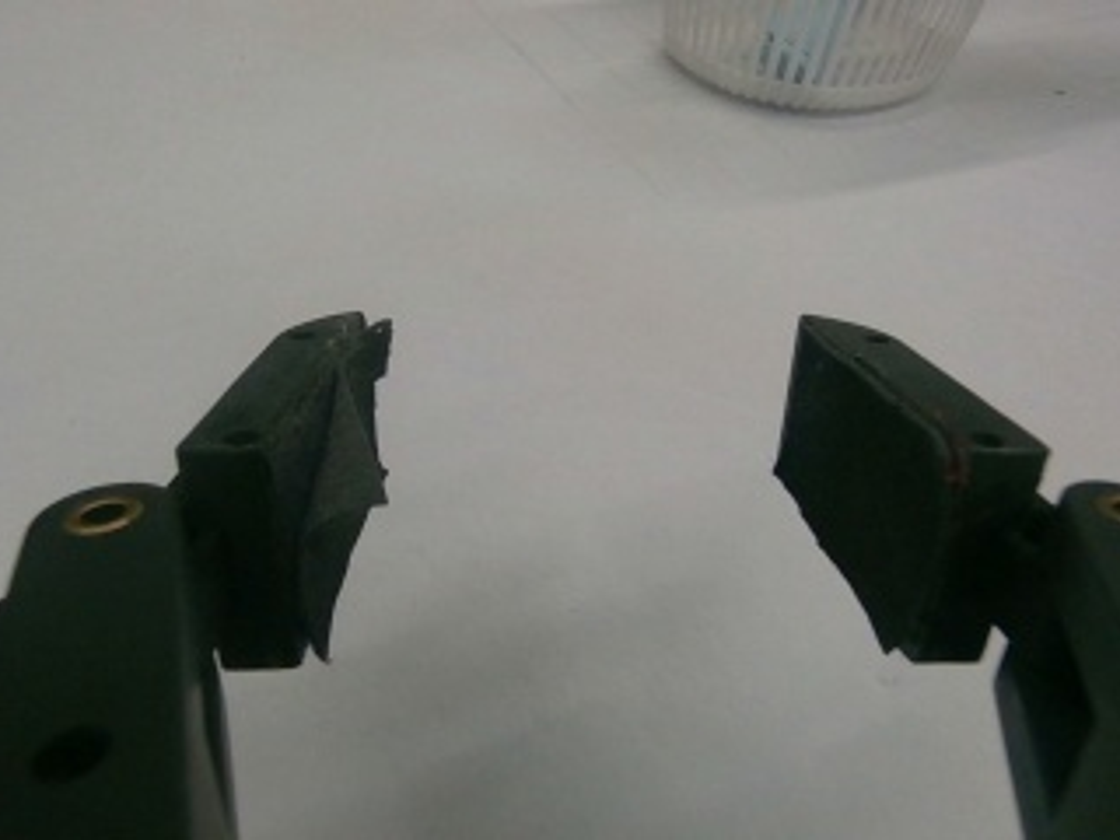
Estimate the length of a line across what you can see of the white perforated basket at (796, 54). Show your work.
Actual span ≈ 11.0 cm
Edges: (670, 54), (953, 54)
Apparent span = 953 - 670 = 283 px
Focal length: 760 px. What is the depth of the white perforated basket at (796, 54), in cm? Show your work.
Depth = focal length * actual span / apparent span = 760 * 11.0 / 283 = 29.5 cm
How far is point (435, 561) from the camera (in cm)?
15.2
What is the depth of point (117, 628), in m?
0.060
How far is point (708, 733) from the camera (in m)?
0.133
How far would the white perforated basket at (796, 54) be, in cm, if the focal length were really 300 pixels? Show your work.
Depth = focal length * actual span / apparent span = 300 * 11.0 / 283 = 11.7 cm
